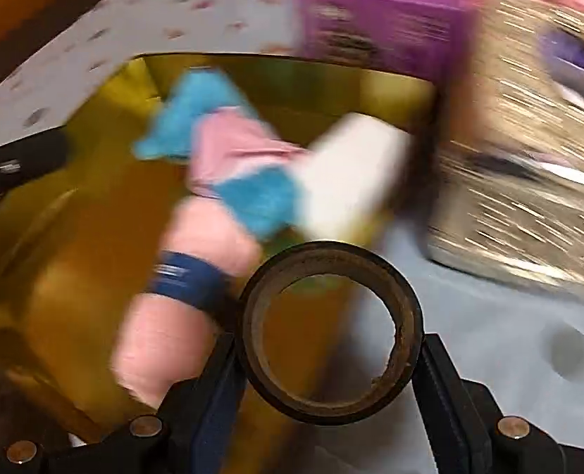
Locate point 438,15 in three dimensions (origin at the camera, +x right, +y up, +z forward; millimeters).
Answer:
(88, 137, 230)

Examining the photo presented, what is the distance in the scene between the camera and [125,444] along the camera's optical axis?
7.2 cm

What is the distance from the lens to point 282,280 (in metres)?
0.122

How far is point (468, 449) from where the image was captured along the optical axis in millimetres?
71

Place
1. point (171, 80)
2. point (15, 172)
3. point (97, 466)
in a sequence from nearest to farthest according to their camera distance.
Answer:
point (97, 466) < point (15, 172) < point (171, 80)

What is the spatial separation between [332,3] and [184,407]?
261 millimetres

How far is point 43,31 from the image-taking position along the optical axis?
646 millimetres

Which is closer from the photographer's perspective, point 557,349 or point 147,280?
point 557,349

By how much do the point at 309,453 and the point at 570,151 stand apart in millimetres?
182

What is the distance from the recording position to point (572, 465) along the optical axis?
6.2 centimetres

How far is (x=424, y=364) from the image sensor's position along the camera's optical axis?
0.331ft

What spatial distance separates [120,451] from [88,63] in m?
0.552

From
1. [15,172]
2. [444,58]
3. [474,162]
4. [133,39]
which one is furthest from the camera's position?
[133,39]

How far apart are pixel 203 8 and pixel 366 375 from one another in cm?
48.2

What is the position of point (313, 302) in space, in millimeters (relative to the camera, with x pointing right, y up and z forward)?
(12, -37, 239)

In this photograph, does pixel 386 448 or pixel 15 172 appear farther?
pixel 386 448

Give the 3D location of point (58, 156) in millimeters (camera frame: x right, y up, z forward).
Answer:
(-98, 33, 159)

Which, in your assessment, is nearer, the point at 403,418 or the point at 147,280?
the point at 403,418

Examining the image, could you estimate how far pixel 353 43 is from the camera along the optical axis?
10.87 inches

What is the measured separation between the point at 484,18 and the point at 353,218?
13.9cm

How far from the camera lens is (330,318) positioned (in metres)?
0.232

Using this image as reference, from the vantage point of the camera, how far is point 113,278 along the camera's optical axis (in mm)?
279

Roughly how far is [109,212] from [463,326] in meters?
0.264
